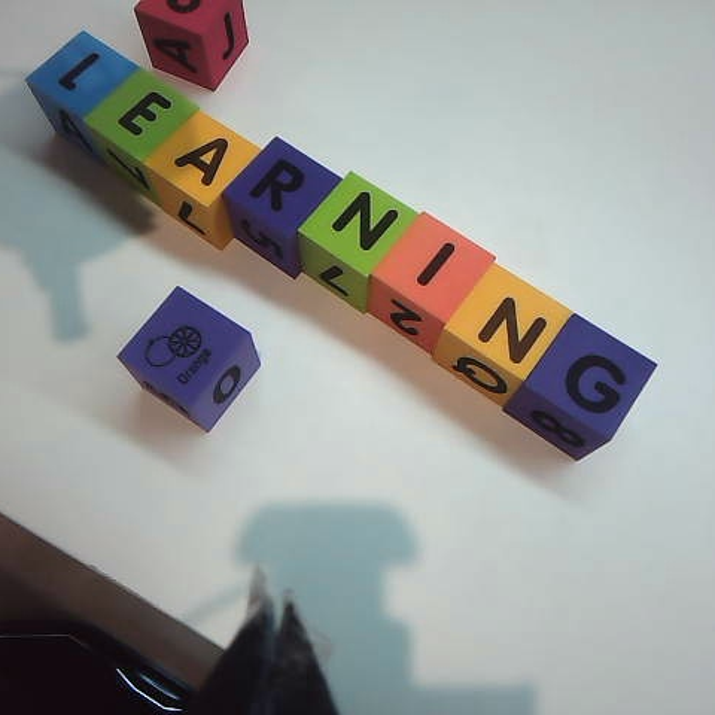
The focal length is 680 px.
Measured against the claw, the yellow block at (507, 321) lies right.
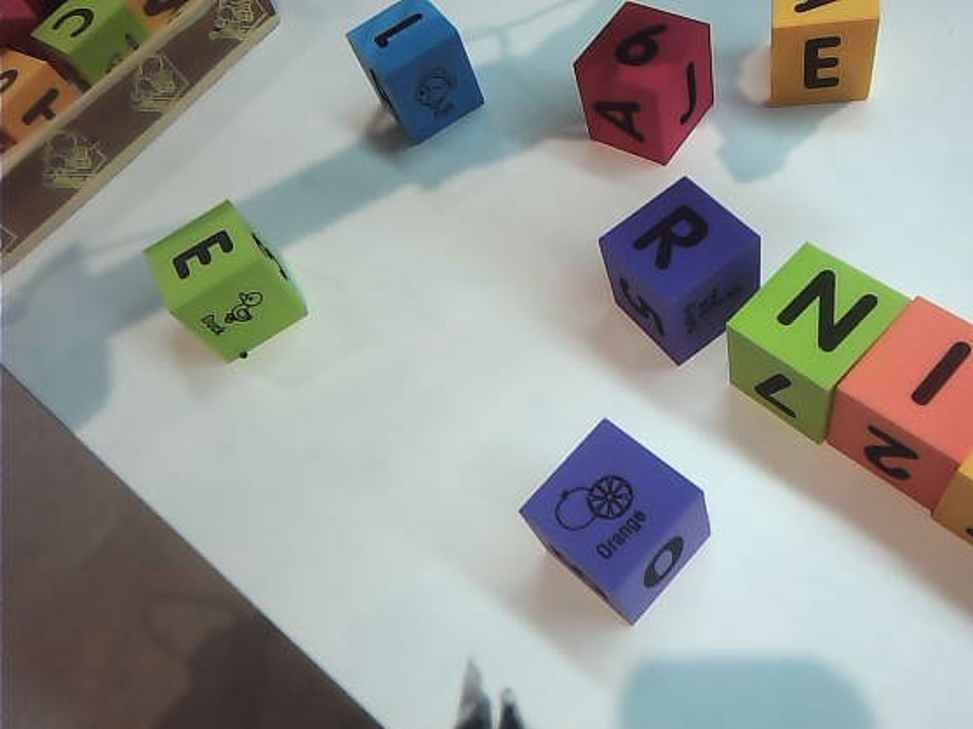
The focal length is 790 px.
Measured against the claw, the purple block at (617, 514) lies right.
